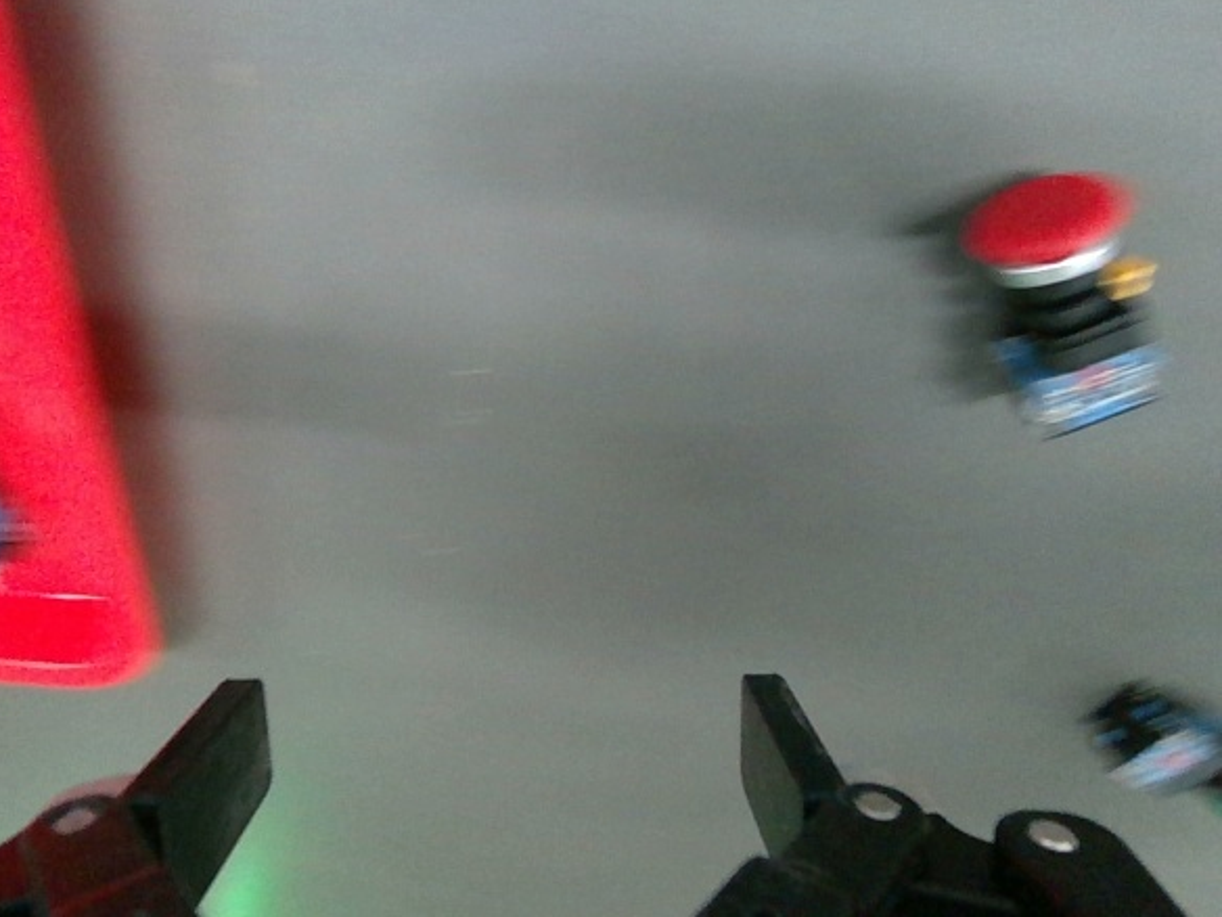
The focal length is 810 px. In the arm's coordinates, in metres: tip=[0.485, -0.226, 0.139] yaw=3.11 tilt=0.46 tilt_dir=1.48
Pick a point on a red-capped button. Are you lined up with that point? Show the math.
Red-capped button: at (1043, 220)
Spot straight below the gripper: (538, 387)
Offset right in the picture ≈ 0.150 m
Offset up in the picture ≈ 0.064 m
Picture right, in the arm's axes = (cos(yaw), sin(yaw)) = (cos(3.11), sin(3.11)) = (-1.000, 0.032)
Picture up, in the arm's axes = (-sin(yaw), cos(yaw)) = (-0.032, -1.000)
Move = offset right × picture right + offset up × picture up = 0.150 × (-1.000, 0.032) + 0.064 × (-0.032, -1.000) = (-0.152, -0.059) m
Goal = tip + move = (0.485, -0.226) + (-0.152, -0.059) = (0.333, -0.285) m
Distance to move = √((-0.152)² + (-0.059)²) = 0.163 m
Lined up (within 0.02 m)? 0.163 ≥ 0.02, so no
